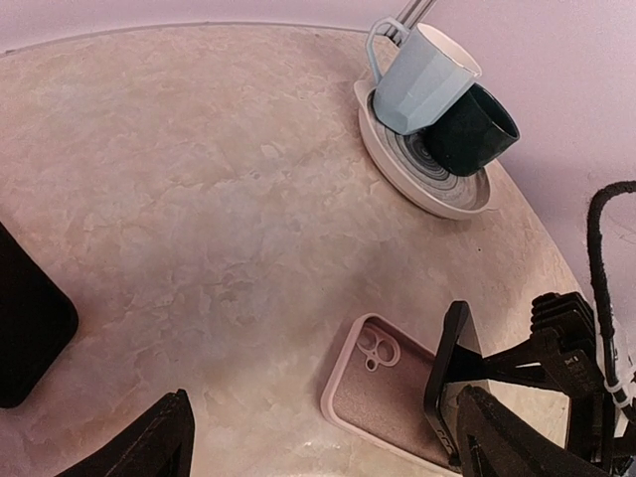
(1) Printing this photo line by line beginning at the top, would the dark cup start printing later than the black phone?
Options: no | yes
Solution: no
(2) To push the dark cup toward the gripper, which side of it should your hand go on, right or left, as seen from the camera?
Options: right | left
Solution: right
